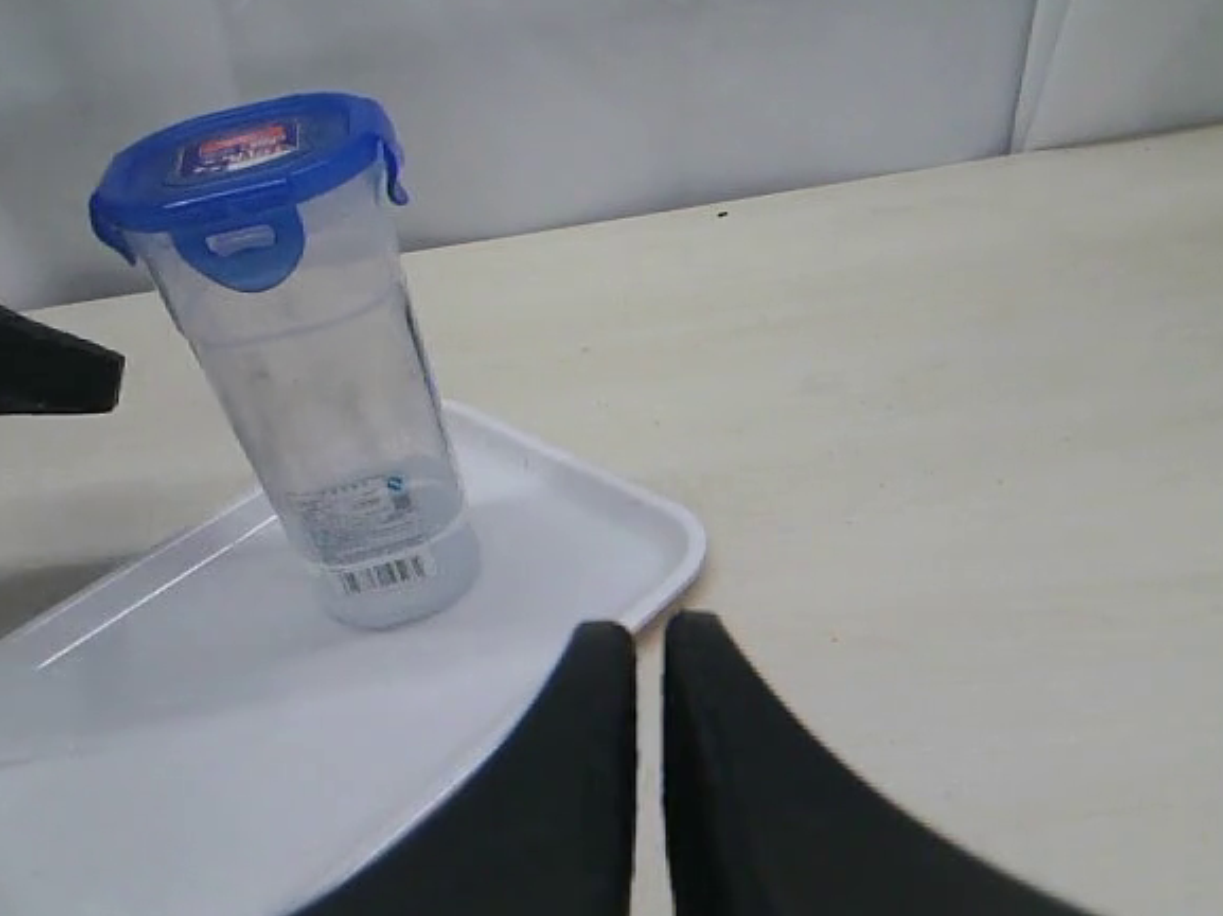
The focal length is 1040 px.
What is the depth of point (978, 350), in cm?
49.0
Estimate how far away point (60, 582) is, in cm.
44.6
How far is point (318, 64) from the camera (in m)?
0.63
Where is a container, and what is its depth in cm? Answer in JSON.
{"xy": [346, 427], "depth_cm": 31.7}
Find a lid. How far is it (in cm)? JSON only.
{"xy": [238, 155], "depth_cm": 27.9}
